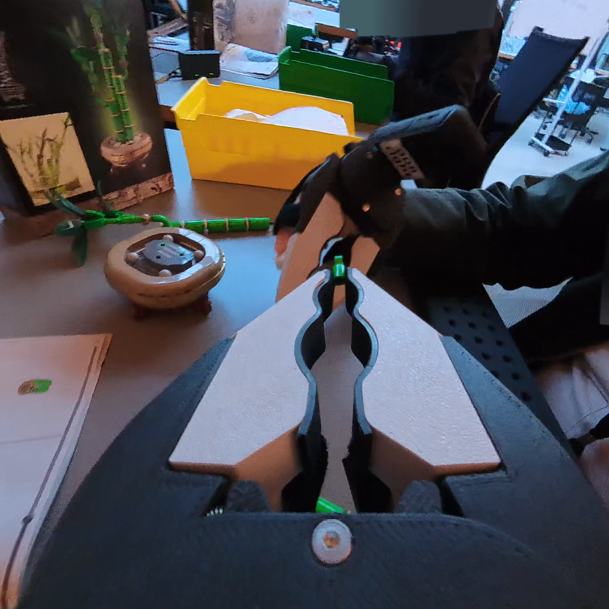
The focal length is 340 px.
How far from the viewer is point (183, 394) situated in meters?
0.083

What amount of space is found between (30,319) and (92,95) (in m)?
0.250

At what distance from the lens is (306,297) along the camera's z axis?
11.3 centimetres

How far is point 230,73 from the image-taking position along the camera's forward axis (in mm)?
1064

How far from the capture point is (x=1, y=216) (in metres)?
0.448

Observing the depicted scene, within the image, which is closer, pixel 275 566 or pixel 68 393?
pixel 275 566

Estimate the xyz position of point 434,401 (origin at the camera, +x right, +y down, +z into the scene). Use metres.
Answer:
(0.030, 0.022, 0.074)

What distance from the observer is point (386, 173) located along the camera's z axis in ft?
0.915

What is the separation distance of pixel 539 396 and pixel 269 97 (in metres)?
0.661

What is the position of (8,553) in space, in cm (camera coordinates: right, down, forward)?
(-15.4, 13.2, 20.2)

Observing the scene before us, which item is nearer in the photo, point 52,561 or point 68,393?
point 52,561

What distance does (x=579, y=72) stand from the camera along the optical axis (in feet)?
10.401

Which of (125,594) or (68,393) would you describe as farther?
(68,393)

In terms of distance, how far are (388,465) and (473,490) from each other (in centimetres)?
1.7

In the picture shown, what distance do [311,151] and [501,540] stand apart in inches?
21.83

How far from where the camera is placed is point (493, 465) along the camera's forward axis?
60 millimetres

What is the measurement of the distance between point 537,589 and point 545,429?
0.106 feet

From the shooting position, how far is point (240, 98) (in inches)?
25.83

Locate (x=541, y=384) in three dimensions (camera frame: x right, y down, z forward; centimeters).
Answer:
(28.8, 9.7, 38.0)

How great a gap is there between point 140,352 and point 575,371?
451 mm

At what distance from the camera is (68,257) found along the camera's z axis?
0.404 m
